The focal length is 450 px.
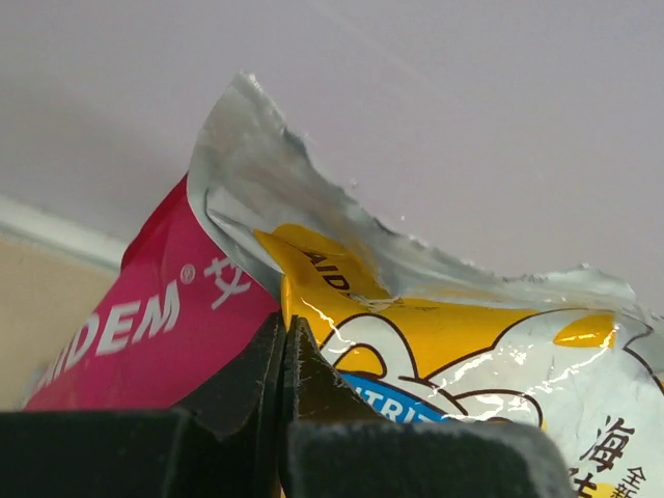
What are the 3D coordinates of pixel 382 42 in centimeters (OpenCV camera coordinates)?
(2.3, -9.5, 20.7)

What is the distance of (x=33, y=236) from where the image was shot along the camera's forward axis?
308 mm

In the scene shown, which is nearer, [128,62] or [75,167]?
[128,62]

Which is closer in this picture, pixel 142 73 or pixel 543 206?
pixel 142 73

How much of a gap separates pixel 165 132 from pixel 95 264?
0.429 feet

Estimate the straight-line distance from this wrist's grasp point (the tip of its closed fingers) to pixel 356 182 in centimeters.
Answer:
15.1

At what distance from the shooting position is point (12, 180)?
0.301 metres

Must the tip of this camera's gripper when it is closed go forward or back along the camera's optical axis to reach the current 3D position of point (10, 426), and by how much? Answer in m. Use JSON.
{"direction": "back", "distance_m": 0.116}

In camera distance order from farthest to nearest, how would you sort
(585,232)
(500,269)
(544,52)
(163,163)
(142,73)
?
(500,269), (585,232), (163,163), (142,73), (544,52)

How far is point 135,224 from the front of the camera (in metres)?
0.333

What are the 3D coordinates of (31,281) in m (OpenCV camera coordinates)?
(-0.207, 0.023, 0.295)

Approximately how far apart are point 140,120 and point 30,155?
91 millimetres

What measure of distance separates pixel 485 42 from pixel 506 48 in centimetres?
1.1

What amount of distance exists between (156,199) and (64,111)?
0.079 metres

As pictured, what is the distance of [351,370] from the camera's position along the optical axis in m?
0.141

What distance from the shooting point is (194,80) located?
0.230 metres

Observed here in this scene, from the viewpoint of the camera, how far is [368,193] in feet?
0.942

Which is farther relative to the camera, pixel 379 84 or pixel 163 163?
pixel 163 163

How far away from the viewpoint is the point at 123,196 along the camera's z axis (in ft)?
1.007

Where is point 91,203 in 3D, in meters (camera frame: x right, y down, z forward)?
(-0.176, -0.033, 0.317)

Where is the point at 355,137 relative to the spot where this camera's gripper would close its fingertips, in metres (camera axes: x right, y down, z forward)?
(0.028, -0.088, 0.104)

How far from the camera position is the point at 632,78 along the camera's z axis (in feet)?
0.707

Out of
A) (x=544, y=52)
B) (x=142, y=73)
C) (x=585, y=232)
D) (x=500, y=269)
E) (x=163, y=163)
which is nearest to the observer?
(x=544, y=52)

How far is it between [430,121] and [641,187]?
0.447ft

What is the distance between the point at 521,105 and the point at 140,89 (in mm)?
200

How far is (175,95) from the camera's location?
238 mm

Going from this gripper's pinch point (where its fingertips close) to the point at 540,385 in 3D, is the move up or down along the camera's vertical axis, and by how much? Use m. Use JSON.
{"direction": "down", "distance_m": 0.022}
